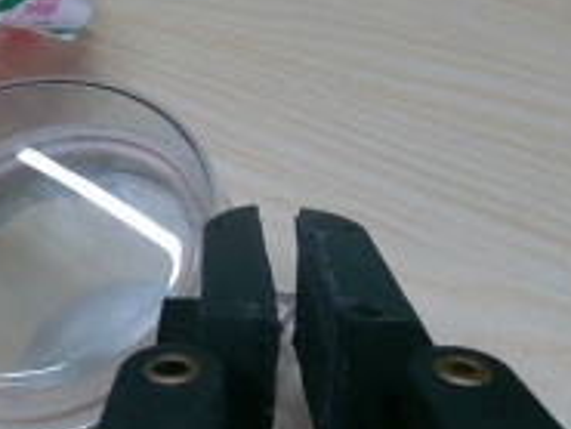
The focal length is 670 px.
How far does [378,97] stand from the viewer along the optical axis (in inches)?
11.58

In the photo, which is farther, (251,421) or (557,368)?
(557,368)

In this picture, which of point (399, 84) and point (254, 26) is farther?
point (254, 26)

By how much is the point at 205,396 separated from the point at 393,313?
2.4 centimetres

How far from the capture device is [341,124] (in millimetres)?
286

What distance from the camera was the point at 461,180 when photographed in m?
0.264

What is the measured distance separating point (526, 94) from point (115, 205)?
20.7 centimetres

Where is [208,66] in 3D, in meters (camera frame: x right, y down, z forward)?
(-0.037, -0.070, 0.315)

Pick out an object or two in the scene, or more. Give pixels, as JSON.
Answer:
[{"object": "container", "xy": [23, 254]}]

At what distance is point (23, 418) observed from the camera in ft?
0.351

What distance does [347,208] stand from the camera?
0.259m

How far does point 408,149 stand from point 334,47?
0.071 metres

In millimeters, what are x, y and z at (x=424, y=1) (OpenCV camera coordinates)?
(66, -103, 333)

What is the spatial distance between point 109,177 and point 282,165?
134 mm

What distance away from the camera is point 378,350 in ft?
0.248

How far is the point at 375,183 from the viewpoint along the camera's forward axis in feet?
0.871

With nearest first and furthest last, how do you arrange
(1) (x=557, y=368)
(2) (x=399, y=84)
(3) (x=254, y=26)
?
(1) (x=557, y=368)
(2) (x=399, y=84)
(3) (x=254, y=26)

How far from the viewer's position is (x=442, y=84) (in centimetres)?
29.7
